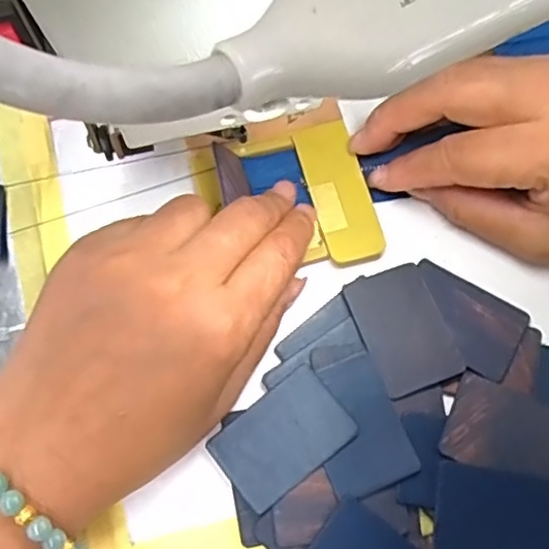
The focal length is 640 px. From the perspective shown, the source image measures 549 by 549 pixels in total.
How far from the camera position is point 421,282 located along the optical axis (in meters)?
0.272

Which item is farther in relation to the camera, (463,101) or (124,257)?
(463,101)

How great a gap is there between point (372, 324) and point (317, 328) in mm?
23

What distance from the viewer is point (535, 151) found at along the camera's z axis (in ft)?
0.752

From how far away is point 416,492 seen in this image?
24.7 cm

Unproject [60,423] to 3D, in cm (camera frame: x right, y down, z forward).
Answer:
(-6.9, 4.8, 20.5)

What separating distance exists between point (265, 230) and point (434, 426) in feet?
0.345

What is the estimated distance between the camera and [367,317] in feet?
0.880

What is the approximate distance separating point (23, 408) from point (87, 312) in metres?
0.039

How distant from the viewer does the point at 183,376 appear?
203mm

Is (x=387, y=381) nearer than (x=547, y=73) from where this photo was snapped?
No

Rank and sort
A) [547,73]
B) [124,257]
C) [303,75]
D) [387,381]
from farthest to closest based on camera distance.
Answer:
[387,381], [547,73], [124,257], [303,75]

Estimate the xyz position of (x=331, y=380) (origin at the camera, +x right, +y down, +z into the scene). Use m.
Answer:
(0.023, 0.043, 0.256)

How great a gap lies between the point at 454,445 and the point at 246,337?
0.102 meters

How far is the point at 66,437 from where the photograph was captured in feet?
0.674

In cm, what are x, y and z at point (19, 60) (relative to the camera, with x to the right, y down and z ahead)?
(-3.3, -2.8, 8.3)

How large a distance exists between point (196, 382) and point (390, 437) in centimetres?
8.9

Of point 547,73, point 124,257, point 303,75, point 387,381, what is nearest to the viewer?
point 303,75

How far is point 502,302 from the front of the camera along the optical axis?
0.275 metres

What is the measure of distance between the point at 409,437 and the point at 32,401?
0.465 feet

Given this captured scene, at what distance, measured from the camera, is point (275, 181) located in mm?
282

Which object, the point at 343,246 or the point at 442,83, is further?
the point at 343,246

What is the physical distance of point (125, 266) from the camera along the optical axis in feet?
0.673
